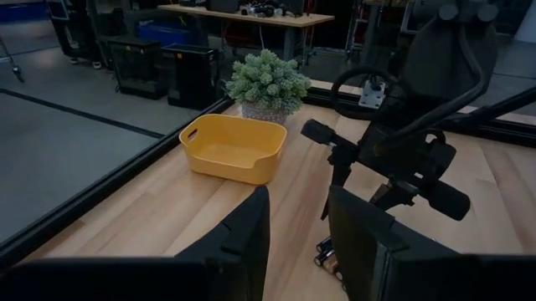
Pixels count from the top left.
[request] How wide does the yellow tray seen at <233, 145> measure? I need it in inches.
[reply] 6.0 in
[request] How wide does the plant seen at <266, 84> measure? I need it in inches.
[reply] 3.8 in
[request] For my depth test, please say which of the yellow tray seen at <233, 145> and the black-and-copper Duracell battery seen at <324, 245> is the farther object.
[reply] the yellow tray
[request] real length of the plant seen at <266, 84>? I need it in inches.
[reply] 5.4 in
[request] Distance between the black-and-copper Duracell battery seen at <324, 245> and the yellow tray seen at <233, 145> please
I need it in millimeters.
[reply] 245 mm
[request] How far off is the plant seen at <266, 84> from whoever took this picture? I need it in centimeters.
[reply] 47.7 cm
